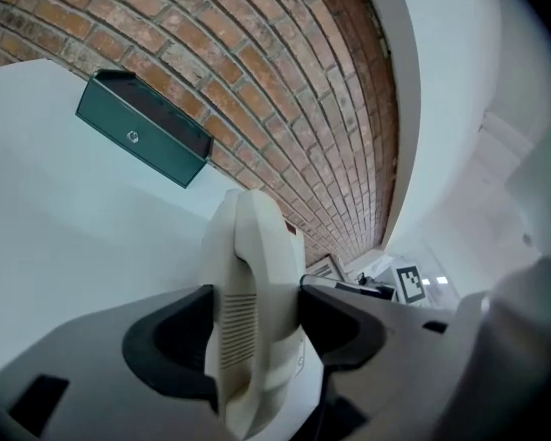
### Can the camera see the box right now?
yes

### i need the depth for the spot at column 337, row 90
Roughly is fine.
362 mm

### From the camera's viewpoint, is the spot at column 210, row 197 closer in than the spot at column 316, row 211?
yes

